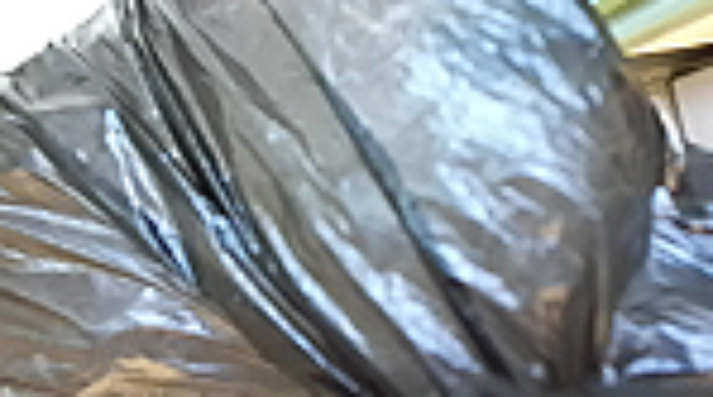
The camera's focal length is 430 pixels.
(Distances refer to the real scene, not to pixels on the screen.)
Please give distance of the point at (208, 145) from the point at (126, 284). Answer: 5.2 centimetres
Estimate the distance that separates the point at (141, 289) and the point at (217, 198). Answer: 3.9 centimetres
How far away does the point at (136, 102) sit from the point where this was shot? Answer: 13.9 centimetres
How far does the point at (141, 289) lie from the point of view of this shot? Answer: 13.8 centimetres
Depth reading at the point at (145, 298)? Answer: 13.8 centimetres
distance from camera to the point at (208, 145)? Answer: 13.5 centimetres
Any idea how far the point at (136, 102) is from the point at (122, 112)? Answer: 0.6 centimetres
From the camera, how far is the point at (217, 198)? Answer: 13.5 centimetres
